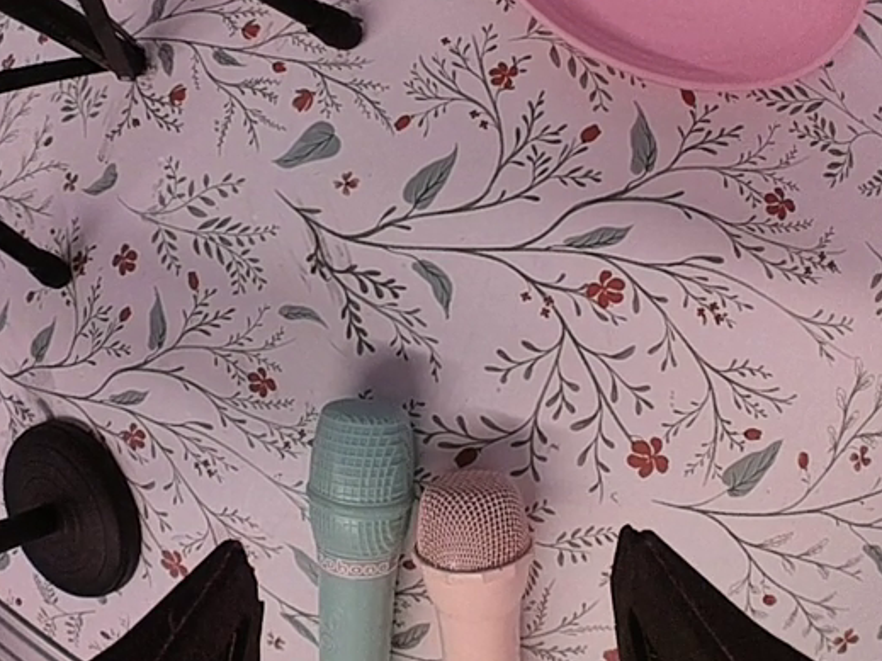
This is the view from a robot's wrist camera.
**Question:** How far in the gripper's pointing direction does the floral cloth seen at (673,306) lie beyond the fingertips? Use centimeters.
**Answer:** 14.1

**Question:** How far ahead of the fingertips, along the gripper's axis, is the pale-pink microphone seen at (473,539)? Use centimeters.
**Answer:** 7.5

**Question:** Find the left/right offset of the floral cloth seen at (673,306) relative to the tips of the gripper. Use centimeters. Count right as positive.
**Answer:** 10.4

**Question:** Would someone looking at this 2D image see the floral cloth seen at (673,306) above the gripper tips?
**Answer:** yes

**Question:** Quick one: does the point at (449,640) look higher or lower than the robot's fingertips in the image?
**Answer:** lower

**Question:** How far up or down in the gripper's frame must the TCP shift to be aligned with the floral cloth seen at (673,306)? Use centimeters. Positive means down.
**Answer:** 2.4

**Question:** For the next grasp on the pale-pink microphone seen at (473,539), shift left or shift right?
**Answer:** right

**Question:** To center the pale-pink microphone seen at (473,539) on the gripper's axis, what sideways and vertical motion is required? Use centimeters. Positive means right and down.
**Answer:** (1.5, 8.6)

